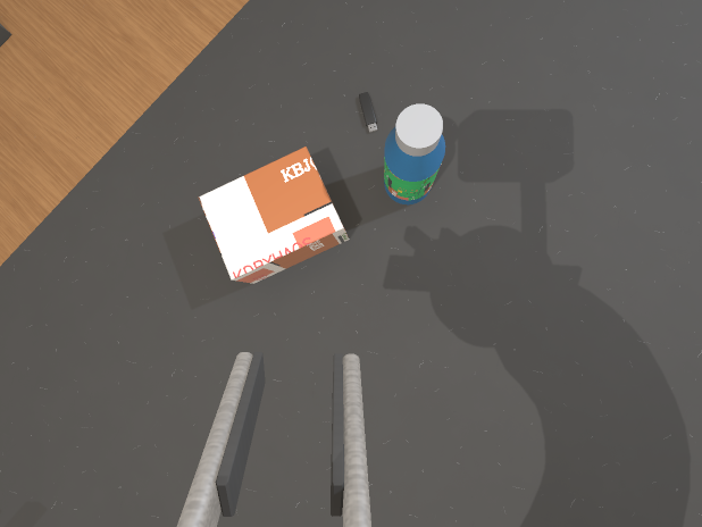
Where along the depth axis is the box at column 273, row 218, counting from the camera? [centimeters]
29.1
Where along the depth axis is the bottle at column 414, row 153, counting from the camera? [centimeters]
24.0
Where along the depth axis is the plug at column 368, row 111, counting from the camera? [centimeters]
34.5
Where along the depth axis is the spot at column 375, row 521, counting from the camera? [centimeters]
30.9
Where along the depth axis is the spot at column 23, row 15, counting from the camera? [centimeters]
128.5
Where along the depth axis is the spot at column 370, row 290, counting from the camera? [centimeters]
33.1
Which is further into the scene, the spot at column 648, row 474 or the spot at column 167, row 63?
spot at column 167, row 63
